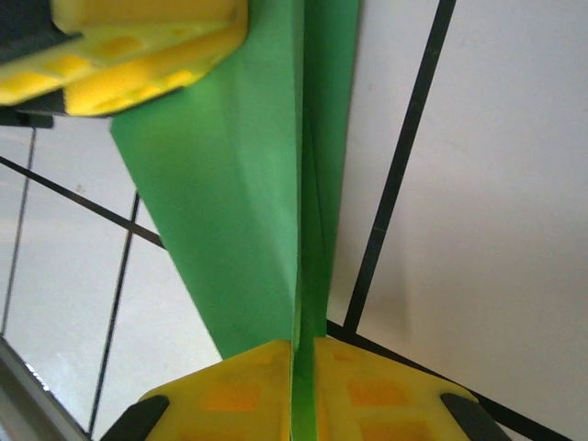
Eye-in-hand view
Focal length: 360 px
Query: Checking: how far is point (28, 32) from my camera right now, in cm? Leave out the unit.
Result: 6.4
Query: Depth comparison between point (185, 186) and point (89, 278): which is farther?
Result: point (89, 278)
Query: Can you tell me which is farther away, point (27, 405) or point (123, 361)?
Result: point (27, 405)
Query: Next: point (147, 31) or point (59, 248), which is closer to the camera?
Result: point (147, 31)
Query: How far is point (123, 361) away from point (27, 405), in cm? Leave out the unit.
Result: 9.4
